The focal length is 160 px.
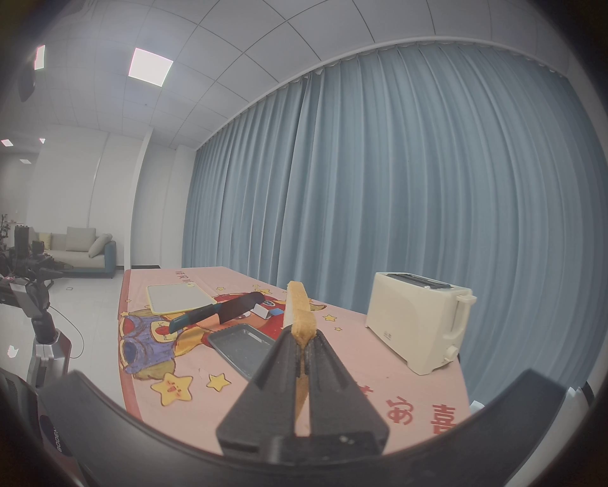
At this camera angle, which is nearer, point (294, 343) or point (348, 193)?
point (294, 343)

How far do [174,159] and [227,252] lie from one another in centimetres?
292.2

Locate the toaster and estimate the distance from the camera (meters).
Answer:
(417, 317), 0.248 meters

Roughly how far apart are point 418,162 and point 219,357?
1.21 metres

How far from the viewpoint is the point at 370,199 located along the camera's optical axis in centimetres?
96.2

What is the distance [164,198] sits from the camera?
9.595ft

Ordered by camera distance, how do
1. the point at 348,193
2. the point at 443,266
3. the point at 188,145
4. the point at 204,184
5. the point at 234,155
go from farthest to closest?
1. the point at 188,145
2. the point at 204,184
3. the point at 234,155
4. the point at 348,193
5. the point at 443,266

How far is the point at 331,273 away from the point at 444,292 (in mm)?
886

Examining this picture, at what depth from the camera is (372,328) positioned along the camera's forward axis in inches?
14.54

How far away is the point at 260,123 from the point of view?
172.1 centimetres

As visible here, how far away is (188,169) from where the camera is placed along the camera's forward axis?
3078mm

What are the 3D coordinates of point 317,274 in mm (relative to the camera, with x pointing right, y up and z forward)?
(105, -237, 1217)

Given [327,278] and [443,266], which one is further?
[327,278]

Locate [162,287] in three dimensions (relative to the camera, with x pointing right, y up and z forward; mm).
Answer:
(-510, -162, 472)

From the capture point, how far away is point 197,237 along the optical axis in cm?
256.4

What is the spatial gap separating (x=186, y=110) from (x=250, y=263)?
2.71m

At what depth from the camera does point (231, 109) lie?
200.2cm

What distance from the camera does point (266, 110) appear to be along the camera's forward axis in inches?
67.13

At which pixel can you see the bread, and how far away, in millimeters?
(300, 313), 90 millimeters
